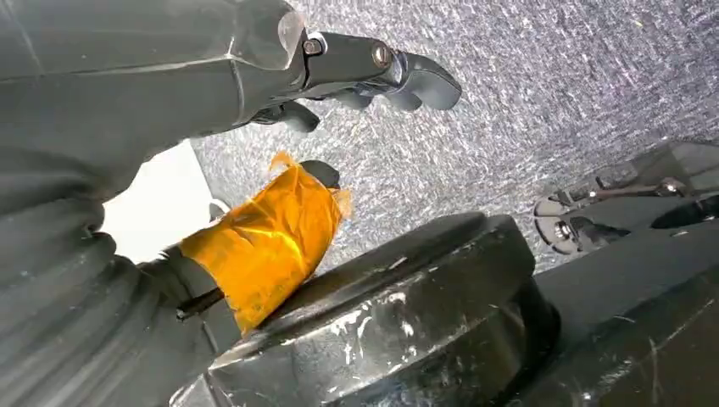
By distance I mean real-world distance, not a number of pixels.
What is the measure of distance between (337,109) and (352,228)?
0.265 meters

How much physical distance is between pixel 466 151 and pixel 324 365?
0.593 metres

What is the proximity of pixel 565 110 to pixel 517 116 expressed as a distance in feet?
0.220

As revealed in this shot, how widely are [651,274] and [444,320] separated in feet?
0.276

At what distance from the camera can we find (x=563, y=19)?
502 mm

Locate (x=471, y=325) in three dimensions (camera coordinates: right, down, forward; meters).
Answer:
(0.024, 0.026, 0.084)

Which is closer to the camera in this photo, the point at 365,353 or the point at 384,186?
the point at 365,353

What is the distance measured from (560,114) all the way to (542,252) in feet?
0.703

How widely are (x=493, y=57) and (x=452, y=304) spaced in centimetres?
57.8

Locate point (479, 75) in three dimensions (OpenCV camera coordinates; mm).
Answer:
(179, -219, 589)

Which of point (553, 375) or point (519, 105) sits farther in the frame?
point (519, 105)

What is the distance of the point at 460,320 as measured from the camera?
0.083m

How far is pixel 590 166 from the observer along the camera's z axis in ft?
1.700

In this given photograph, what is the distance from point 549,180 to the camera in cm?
55.7

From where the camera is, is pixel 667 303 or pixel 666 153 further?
pixel 666 153

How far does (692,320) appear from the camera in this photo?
0.312 ft

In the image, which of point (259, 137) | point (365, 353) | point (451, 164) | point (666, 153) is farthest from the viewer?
point (259, 137)

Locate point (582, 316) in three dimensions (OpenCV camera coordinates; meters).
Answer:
(0.063, 0.031, 0.106)

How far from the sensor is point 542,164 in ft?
1.832

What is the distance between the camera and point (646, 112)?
1.534ft

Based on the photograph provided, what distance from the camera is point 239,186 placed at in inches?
42.64

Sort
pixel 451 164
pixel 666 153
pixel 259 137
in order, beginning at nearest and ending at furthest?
pixel 666 153
pixel 451 164
pixel 259 137

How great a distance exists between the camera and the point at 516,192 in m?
0.591
